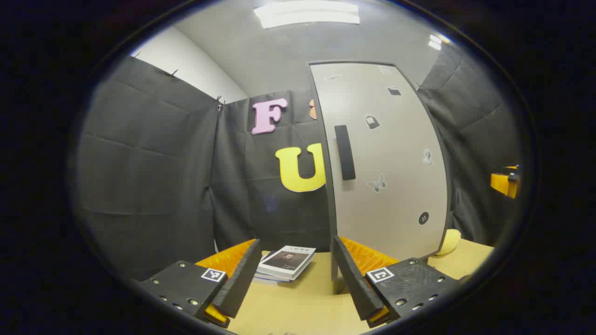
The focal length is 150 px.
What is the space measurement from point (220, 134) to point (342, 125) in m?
0.986

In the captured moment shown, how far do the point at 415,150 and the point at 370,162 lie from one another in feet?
0.537

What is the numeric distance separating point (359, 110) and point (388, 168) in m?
0.192

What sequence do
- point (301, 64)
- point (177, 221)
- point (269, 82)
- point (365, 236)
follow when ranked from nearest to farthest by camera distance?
point (365, 236), point (177, 221), point (301, 64), point (269, 82)

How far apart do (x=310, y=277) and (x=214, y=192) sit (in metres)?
0.820

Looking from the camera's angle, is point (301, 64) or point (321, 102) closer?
point (321, 102)

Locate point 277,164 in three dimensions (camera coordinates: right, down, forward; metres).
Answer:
(-0.125, -0.040, 0.932)

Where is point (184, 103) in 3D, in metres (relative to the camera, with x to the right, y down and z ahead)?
(-0.799, -0.534, 0.730)

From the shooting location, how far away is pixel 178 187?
65.6cm

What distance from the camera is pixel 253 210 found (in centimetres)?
88.6

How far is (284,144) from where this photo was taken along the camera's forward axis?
37.79 inches

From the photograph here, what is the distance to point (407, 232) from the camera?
0.291 m

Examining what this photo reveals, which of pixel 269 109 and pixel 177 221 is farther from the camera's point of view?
pixel 269 109

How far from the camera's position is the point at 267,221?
861 millimetres

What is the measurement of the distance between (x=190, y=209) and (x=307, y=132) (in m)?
0.933

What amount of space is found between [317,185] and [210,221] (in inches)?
29.28

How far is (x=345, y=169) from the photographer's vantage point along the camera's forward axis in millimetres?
315

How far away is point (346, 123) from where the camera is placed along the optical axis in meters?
0.355

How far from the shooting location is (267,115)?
103.3cm

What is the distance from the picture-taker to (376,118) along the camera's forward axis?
348mm

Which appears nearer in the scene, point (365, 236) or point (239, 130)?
point (365, 236)

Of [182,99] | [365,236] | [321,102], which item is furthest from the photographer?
[182,99]

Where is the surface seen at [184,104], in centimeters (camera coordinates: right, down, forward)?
(-79.7, -52.3, 72.7)
